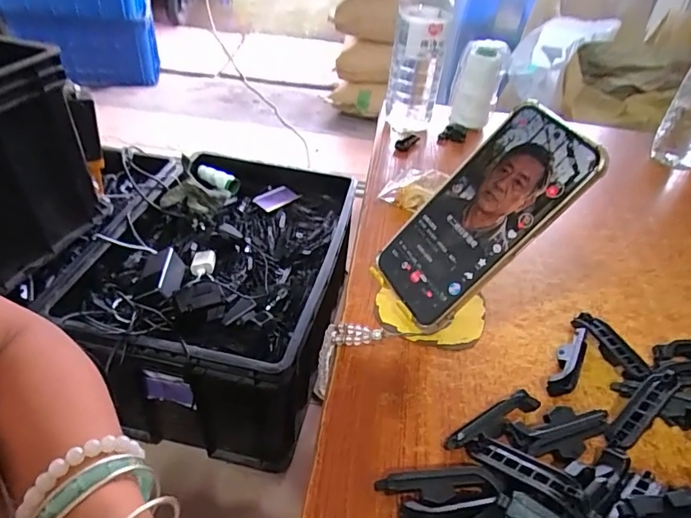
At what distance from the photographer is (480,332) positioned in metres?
0.397

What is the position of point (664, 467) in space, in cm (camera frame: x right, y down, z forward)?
(21.1, 13.8, 31.8)

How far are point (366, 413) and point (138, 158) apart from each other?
3.235 feet

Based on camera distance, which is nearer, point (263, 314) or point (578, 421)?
point (578, 421)

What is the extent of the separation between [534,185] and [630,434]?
0.179 m

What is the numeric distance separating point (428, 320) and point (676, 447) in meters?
0.188

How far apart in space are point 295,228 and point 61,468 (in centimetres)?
86.0

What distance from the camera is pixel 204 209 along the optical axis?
103.0cm

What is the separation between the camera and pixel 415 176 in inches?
21.96

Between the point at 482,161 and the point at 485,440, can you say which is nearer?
the point at 485,440

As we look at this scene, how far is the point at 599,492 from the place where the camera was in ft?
0.883

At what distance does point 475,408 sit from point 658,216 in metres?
0.437

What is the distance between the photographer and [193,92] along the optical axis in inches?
91.29

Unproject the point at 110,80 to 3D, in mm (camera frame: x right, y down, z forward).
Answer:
(-1171, -889, 2394)

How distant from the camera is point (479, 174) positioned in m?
0.355

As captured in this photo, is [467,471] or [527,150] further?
[527,150]

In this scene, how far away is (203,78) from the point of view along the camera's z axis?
2.397 meters

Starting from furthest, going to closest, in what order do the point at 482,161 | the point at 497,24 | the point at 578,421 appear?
the point at 497,24 → the point at 482,161 → the point at 578,421

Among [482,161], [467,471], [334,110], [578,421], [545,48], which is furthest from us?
[334,110]

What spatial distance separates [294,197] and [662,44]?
92.9 centimetres

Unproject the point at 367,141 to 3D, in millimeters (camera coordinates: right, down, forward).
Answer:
(94, -491, 2011)

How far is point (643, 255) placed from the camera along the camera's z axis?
1.676 ft

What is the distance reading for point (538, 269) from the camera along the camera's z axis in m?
0.465
